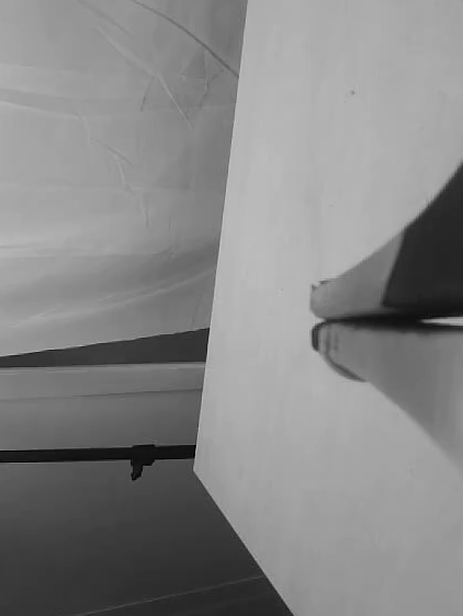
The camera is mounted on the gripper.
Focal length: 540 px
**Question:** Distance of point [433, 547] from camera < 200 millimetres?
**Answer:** no

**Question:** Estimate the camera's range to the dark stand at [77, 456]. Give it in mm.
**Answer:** Looking through the camera, the dark stand at [77, 456] is about 783 millimetres away.

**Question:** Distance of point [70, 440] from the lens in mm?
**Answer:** The estimated depth of point [70, 440] from the camera is 1017 millimetres.

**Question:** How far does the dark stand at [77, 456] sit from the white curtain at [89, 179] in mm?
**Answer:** The white curtain at [89, 179] and the dark stand at [77, 456] are 405 millimetres apart.

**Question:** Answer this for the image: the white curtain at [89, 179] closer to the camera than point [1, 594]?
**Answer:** yes

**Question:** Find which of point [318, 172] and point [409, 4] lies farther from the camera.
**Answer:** Between point [318, 172] and point [409, 4], the one lying at greater depth is point [318, 172].

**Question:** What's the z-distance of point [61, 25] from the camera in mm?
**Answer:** The distance between the lens and point [61, 25] is 716 millimetres.

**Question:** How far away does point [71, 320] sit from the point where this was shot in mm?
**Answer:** The range from the camera to point [71, 320] is 829 millimetres.

